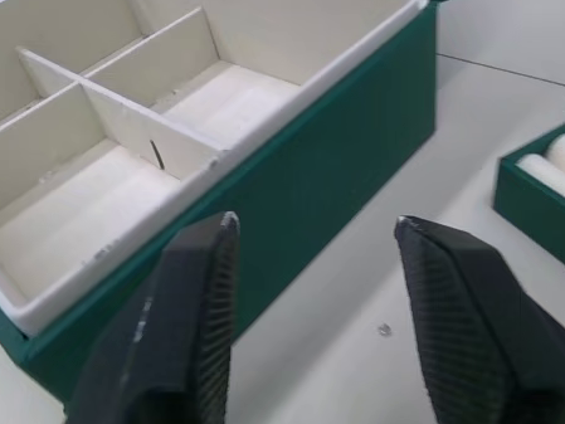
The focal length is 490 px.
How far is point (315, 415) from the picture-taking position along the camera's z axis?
143mm

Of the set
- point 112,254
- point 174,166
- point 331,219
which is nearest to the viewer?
point 112,254

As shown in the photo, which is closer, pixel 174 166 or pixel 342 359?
pixel 342 359

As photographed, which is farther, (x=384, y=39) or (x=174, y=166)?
(x=174, y=166)

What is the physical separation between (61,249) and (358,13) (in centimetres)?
16.0

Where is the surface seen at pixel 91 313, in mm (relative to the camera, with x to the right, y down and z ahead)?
(-45, 24, 117)

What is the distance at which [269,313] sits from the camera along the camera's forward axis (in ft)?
0.557

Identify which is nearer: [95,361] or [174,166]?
[95,361]

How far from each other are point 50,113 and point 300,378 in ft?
0.551

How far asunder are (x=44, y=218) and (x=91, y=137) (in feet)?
0.161

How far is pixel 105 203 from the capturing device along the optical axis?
0.223m

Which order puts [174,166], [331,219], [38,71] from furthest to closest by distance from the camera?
[38,71]
[174,166]
[331,219]

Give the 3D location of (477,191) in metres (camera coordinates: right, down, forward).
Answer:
(0.075, -0.008, 0.189)

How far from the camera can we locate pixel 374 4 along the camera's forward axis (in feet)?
0.639

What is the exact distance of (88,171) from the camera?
24.0 cm

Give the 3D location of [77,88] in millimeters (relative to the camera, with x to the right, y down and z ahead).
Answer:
(-98, -59, 233)

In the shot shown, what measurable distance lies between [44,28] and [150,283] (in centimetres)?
27.6

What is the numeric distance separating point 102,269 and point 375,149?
10.7 centimetres

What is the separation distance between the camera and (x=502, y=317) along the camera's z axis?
0.064 metres

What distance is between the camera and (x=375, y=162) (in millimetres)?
186

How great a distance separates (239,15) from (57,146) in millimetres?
114

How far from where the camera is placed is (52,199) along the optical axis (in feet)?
0.758

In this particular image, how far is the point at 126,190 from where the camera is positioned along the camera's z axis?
0.226 metres
